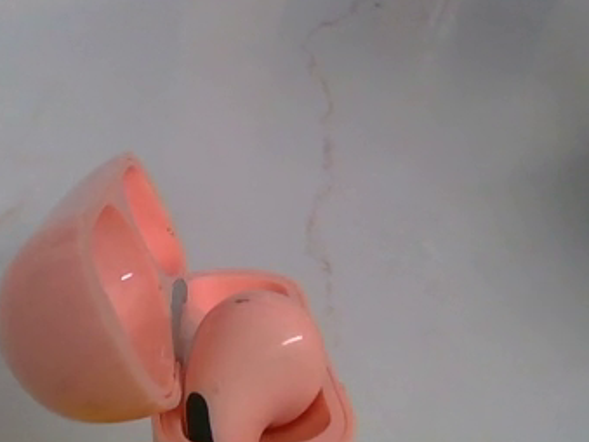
Question: In this picture, how far from the camera is the point at <428, 47>? [inches] Leave out the unit.
Answer: 13.8

Question: Is distance camera to the point at <268, 54> smaller than 7 inches? Return a boolean.
Answer: false

Question: Could you check if the point at <489, 354> is closer to the camera than 10 inches? Return a boolean.
Answer: true

Question: Which object has the greater depth, the point at <70, 308> or the point at <443, 32>?
Answer: point at <443, 32>

Question: how far away is the point at <428, 47> from the point at <443, 32>
[inches] Leave out the unit.
Answer: 0.8

Question: Which is nearest the camera out of the point at <292, 178> and the point at <231, 355>?
Answer: point at <231, 355>

Question: If you stretched a string from the point at <489, 354> straight to the point at <231, 355>, how long would it be? [inches] Leave out the unit.
Answer: 6.7

